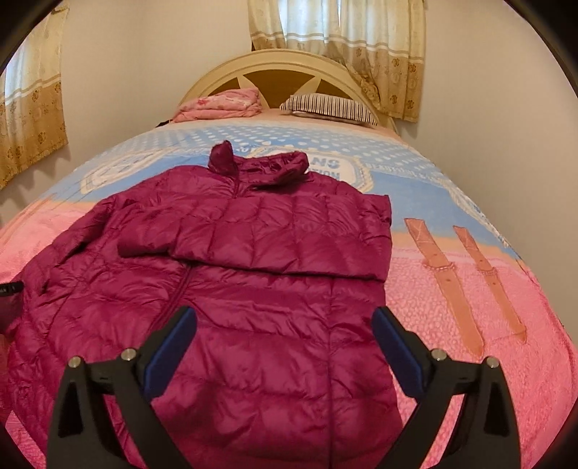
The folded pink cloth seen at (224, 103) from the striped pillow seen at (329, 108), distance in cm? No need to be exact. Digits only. 67
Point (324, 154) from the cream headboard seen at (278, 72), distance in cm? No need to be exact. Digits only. 129
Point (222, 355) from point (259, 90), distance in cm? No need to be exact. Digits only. 184
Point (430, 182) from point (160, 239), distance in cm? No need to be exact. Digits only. 66
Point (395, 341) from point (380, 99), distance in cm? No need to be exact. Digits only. 181
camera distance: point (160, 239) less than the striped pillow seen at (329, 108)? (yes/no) Yes
